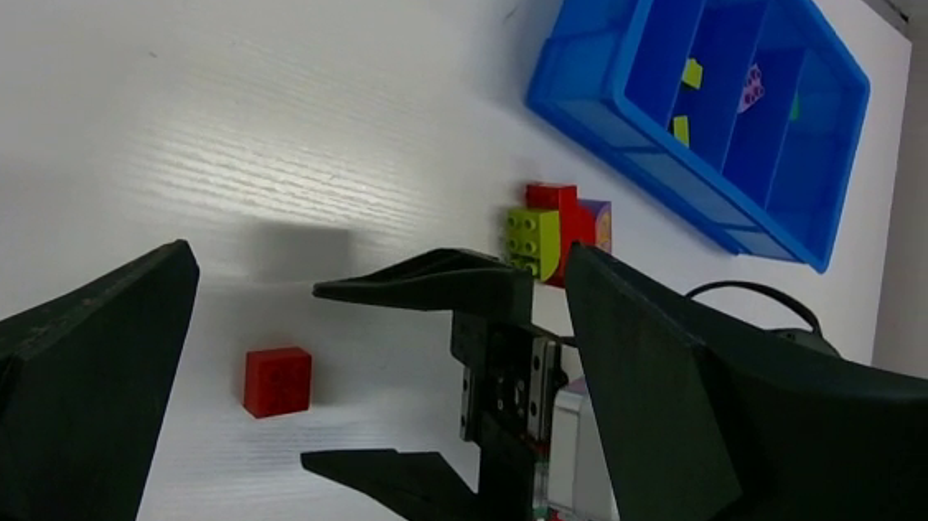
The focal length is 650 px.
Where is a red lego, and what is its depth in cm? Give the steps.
Position in the image: (277, 380)
Edges: (277, 348), (277, 416)
Span in the image = 416 - 348 = 68 px
Real span ≈ 3.5 cm
Depth = focal length * real span / span in the image = 650 * 3.5 / 68 = 33.5 cm
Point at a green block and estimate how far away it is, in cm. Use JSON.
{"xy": [549, 228], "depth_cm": 44.6}
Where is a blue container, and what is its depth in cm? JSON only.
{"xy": [582, 84], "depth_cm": 42.3}
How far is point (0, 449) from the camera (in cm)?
7.9
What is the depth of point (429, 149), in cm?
42.2
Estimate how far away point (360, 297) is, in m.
0.319
